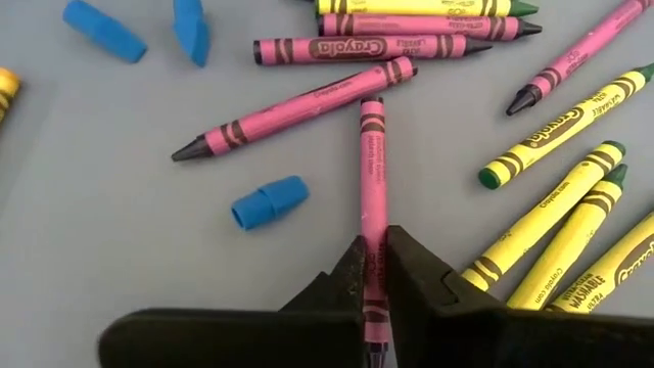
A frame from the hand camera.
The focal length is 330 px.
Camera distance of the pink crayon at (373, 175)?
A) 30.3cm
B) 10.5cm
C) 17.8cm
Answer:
B)
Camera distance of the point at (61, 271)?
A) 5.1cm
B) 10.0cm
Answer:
B)
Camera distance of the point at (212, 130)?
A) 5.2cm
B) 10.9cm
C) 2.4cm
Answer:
B)
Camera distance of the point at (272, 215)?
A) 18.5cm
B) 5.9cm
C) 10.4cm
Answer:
C)
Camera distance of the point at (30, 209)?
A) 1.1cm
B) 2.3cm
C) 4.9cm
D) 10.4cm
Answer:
D)
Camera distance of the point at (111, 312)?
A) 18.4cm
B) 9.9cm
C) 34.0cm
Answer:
B)
